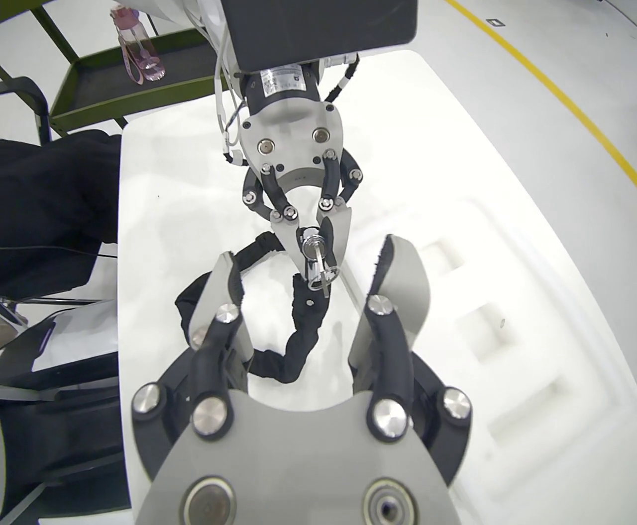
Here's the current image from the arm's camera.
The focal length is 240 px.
<question>How far apart are the spot at (188,204) and the spot at (474,230) in real space, point to point? Answer in cm.</question>
<answer>approximately 40.0 cm</answer>
<question>Compute the depth of the spot at (47,212) in camera coordinates. Answer in cm.</question>
<answer>approximately 38.1 cm</answer>
<question>How far away from the viewer does the spot at (474,230) sit? Answer in cm.</question>
<answer>approximately 28.3 cm</answer>
<question>Tell me if the spot at (429,335) is beyond 15 cm from the camera.</question>
<answer>yep</answer>
<question>Of the spot at (188,204) and the spot at (363,22), which one is farther from the camera?</question>
<answer>the spot at (188,204)</answer>
<question>Need depth of the spot at (496,97) from the camera. Answer in cm.</question>
<answer>approximately 121.5 cm</answer>
<question>How far does the spot at (398,269) lie from the point of view of this shot? Answer in cm.</question>
<answer>approximately 8.5 cm</answer>
<question>how far is the spot at (496,97) from the spot at (363,22) in real life
Answer in cm.</question>
<answer>approximately 173.2 cm</answer>
